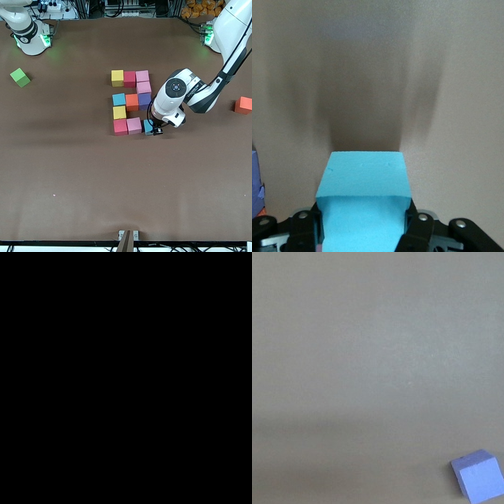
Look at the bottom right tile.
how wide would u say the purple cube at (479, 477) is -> 6.5 cm
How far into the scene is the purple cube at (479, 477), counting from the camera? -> 54.5 cm
